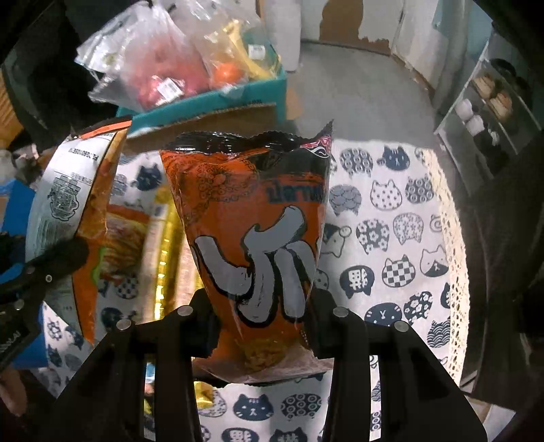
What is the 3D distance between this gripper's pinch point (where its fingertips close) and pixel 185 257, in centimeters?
8.6

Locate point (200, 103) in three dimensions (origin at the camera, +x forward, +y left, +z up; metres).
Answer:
(0.321, 0.112, 0.206)

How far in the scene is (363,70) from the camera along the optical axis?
887mm

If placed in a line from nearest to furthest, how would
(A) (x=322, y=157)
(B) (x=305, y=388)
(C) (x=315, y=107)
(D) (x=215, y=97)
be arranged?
(A) (x=322, y=157)
(B) (x=305, y=388)
(D) (x=215, y=97)
(C) (x=315, y=107)

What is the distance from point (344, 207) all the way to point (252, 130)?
0.299m

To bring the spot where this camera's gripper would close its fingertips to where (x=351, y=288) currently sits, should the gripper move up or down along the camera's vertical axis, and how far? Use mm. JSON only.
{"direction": "down", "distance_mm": 32}

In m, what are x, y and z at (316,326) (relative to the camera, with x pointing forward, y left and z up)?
(0.070, -0.020, -0.040)

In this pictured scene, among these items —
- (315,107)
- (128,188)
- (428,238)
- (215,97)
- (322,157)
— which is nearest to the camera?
(322,157)

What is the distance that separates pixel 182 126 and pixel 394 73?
1353 millimetres

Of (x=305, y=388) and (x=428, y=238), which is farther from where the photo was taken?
(x=428, y=238)

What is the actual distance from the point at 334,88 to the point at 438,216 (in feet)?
2.943

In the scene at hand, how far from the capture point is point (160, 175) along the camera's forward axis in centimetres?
22.8

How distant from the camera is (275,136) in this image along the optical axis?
10.2 cm

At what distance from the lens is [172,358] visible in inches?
2.02

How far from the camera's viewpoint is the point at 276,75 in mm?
339

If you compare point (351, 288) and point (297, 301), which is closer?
point (297, 301)

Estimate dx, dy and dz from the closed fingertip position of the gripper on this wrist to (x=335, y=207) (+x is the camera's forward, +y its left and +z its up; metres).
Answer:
(0.084, -0.075, 0.050)

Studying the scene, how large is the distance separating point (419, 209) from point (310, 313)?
207 millimetres

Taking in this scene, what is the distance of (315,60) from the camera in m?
0.924

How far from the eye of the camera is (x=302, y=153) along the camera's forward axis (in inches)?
3.61

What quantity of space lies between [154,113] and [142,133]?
5.6cm

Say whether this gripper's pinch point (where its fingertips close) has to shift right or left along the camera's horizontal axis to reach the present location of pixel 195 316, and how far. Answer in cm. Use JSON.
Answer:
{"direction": "left", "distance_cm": 2.8}

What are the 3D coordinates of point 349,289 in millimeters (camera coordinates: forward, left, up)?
(189, -86, -70)

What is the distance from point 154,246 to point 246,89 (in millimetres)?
295

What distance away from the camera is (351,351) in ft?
0.175

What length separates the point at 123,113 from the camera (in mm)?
327

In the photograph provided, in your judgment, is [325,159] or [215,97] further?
[215,97]
